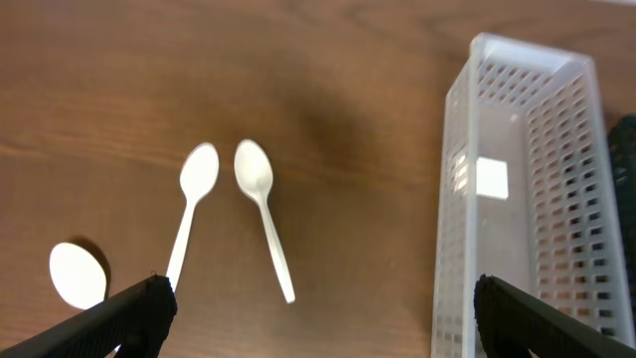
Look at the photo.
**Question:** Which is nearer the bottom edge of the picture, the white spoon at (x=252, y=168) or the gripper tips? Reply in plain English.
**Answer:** The gripper tips are nearer the bottom of the picture than the white spoon at (x=252, y=168).

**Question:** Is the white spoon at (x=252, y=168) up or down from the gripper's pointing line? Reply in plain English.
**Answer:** For pointing at the white spoon at (x=252, y=168), the required vertical shift in the gripper's own frame is down.

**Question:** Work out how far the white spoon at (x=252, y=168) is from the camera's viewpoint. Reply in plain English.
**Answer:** The image puts the white spoon at (x=252, y=168) at a depth of 35.0 centimetres.

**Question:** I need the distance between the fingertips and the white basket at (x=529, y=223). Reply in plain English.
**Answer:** Measured at the fingertips, my distance to the white basket is 35.6 centimetres.

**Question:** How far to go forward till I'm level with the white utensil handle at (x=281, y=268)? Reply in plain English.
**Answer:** The gripper's remaining advance to be level with the white utensil handle at (x=281, y=268) is 17.9 centimetres.

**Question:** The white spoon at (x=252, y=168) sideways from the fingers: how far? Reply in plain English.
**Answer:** The side-to-side move that centers the gripper on the white spoon at (x=252, y=168) is 7.3 centimetres left.

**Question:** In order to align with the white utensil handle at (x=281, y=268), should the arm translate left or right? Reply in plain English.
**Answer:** With the gripper as reference, the white utensil handle at (x=281, y=268) sits to the left.

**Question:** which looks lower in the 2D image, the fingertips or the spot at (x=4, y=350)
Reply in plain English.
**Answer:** The spot at (x=4, y=350) is lower in the 2D image.

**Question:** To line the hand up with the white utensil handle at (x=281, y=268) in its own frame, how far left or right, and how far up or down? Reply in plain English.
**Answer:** In the gripper's own frame, pointing the fingers straight at the white utensil handle at (x=281, y=268) calls for a shift of 3.9 centimetres left and 14.9 centimetres down.

